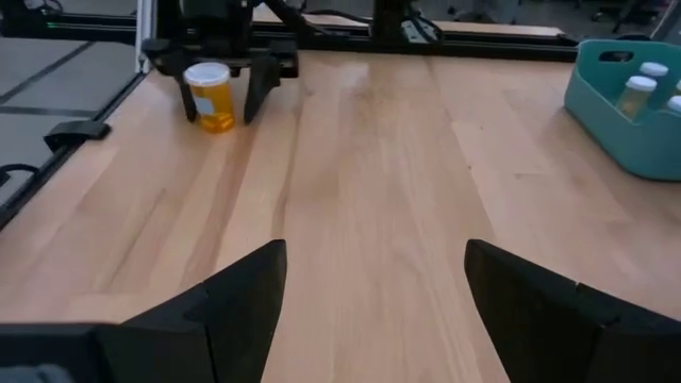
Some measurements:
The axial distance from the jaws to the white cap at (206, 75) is 0.286 m.
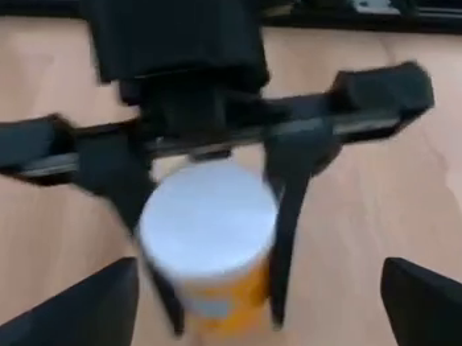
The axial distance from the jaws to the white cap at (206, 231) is 0.028 m.
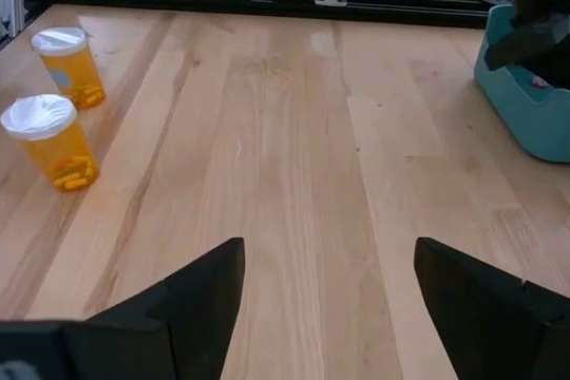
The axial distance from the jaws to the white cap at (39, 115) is 0.146 m.
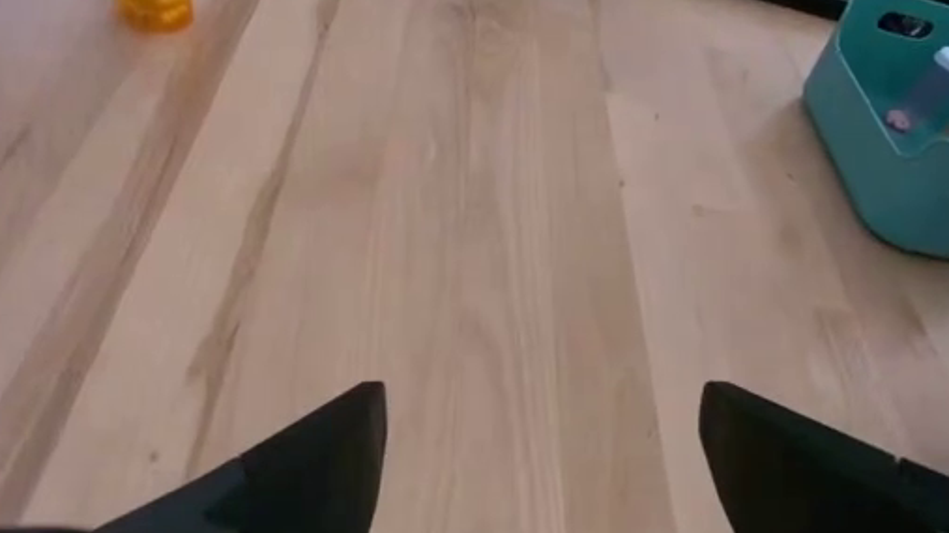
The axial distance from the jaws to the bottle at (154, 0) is 0.274 m.
